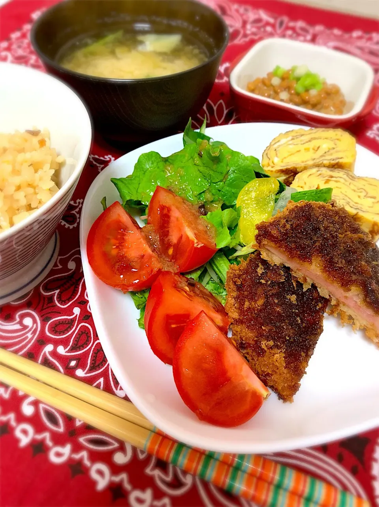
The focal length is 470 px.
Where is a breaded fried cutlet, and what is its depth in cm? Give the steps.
Pixel: (273, 321)
Opposite edges: (253, 253), (291, 400)
Size in the image = √((291 - 253)² + (400 - 253)²) = 152 px
Actual size ≈ 6.9 cm
Depth = focal length × actual size / size in the image = 470 × 6.9 / 152 = 21.3 cm
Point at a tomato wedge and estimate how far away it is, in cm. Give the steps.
Pixel: (215, 376)
Opposite edges: (186, 326), (243, 422)
Size in the image = √((243 - 186)² + (422 - 326)²) = 112 px
Actual size ≈ 4.6 cm
Depth = focal length × actual size / size in the image = 470 × 4.6 / 112 = 19.3 cm
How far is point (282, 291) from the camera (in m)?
0.22
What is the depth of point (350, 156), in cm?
26.2
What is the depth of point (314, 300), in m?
0.22
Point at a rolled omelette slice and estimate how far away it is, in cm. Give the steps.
Pixel: (308, 151)
Opposite edges: (262, 157), (354, 145)
Size in the image = √((354 - 262)² + (157 - 145)²) = 93 px
Actual size ≈ 5.3 cm
Depth = focal length × actual size / size in the image = 470 × 5.3 / 93 = 26.8 cm
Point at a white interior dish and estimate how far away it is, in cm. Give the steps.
Pixel: (316, 63)
Opposite edges: (239, 62), (373, 82)
Size in the image = √((373 - 239)² + (82 - 62)²) = 135 px
Actual size ≈ 9.5 cm
Depth = focal length × actual size / size in the image = 470 × 9.5 / 135 = 33.1 cm
